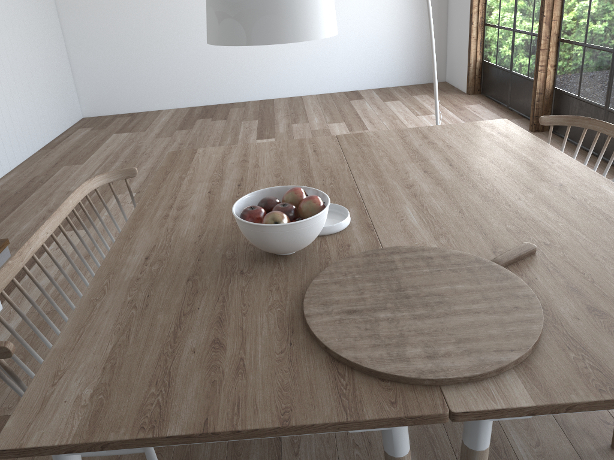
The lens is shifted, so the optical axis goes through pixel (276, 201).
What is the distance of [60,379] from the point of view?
1.26m

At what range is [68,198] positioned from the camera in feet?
7.37

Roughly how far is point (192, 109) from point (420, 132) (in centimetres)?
512

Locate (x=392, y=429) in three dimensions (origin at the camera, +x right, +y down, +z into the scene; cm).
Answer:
(25, 50, 116)

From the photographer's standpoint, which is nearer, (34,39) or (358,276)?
(358,276)

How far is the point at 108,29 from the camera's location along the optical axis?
7225 millimetres

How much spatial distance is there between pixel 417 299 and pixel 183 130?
5381 mm

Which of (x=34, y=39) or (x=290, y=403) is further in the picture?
(x=34, y=39)

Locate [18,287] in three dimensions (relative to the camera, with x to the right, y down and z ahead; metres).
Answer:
(-0.85, 0.28, 1.74)

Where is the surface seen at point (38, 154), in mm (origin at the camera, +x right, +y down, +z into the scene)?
(-2720, -534, 6042)

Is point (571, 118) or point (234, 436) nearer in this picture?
point (234, 436)

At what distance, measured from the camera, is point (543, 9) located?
4622 millimetres

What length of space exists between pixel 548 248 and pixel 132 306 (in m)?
1.25

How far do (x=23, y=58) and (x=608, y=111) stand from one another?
5.88 meters

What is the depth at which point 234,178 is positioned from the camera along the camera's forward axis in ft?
8.00

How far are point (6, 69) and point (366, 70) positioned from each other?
455 centimetres

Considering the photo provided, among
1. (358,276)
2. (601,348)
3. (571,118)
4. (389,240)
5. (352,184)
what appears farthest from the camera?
(571,118)

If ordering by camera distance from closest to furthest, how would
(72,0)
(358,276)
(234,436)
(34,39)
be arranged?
(234,436)
(358,276)
(34,39)
(72,0)

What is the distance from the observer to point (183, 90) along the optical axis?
7.56 metres

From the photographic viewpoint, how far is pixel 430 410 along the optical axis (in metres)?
1.06

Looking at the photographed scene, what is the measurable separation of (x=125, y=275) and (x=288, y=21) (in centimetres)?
94

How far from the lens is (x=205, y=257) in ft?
5.77

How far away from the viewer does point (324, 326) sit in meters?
1.32
